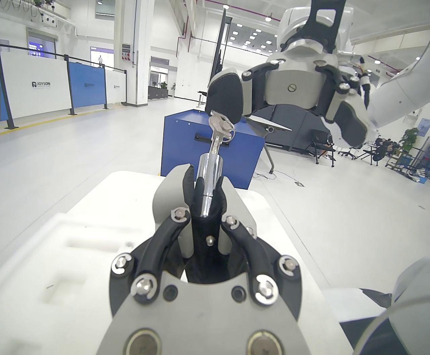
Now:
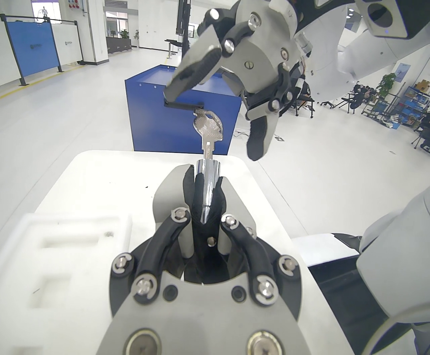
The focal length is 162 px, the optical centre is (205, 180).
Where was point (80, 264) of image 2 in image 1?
[97, 268]
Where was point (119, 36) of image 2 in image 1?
[159, 86]
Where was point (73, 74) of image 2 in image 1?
[116, 111]
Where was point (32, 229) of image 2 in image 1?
[61, 228]
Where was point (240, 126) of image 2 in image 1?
[260, 169]
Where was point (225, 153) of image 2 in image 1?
[246, 188]
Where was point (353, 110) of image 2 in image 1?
[376, 162]
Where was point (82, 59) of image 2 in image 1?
[125, 101]
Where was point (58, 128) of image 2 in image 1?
[94, 154]
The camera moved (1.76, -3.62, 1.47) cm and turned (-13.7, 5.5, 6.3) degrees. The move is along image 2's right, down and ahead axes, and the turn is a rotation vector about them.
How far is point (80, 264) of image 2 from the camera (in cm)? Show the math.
Match in image 1: (97, 268)
Lens distortion: too large to triangulate
Depth ≈ 25.5 cm
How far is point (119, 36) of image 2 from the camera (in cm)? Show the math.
Match in image 1: (159, 86)
Lens distortion: too large to triangulate
Depth ≈ 527.1 cm
